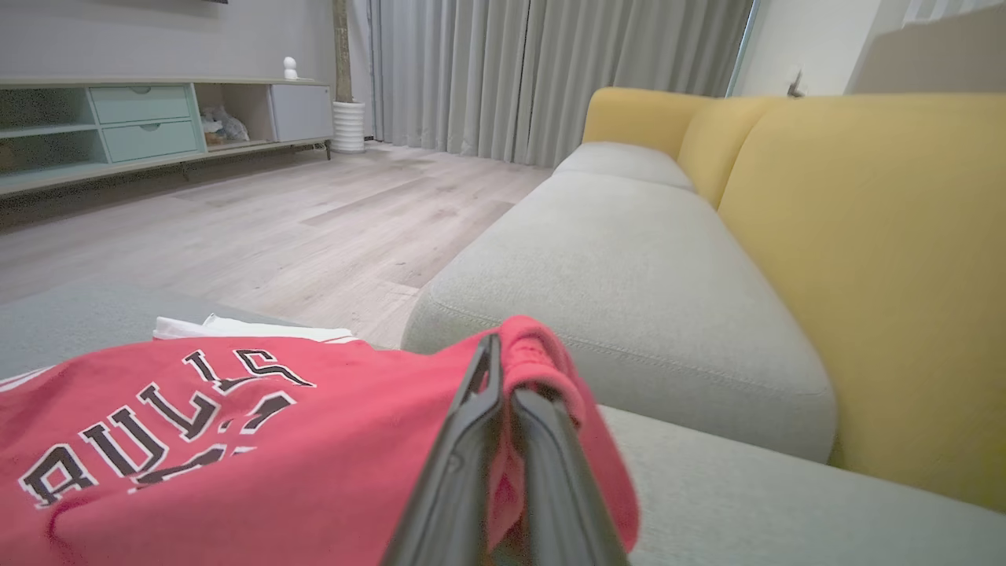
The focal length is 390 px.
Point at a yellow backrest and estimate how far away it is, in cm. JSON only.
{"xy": [864, 201], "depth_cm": 54.8}
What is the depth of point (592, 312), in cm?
49.6
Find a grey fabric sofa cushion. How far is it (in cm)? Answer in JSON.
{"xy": [613, 260], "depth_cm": 61.4}
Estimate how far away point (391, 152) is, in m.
3.265
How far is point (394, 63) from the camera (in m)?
3.352
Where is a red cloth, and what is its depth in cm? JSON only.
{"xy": [159, 501], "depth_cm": 13.7}
